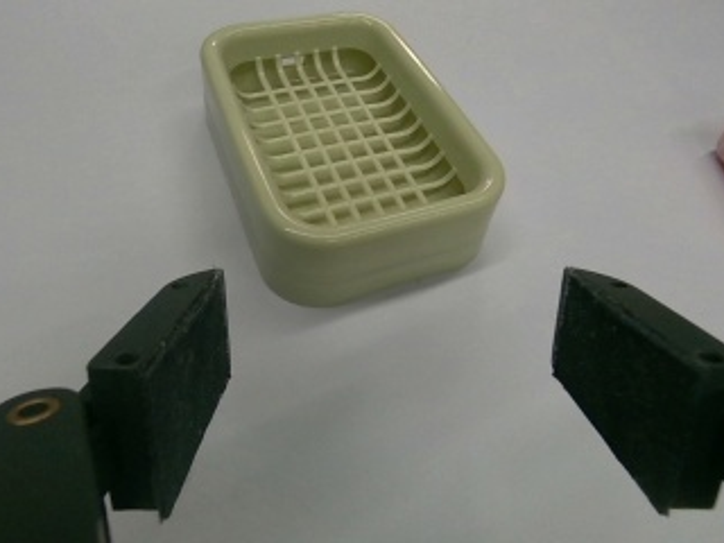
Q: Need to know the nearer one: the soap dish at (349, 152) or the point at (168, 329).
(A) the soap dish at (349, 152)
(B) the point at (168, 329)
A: (B)
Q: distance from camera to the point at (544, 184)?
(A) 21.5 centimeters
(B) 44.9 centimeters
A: (A)
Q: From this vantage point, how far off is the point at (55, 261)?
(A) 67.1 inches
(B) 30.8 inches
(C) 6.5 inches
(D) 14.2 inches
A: (C)
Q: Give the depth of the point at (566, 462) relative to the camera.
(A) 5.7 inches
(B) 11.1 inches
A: (A)
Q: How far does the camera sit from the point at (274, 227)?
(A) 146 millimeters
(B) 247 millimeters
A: (A)
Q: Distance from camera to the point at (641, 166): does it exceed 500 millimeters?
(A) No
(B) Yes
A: (A)
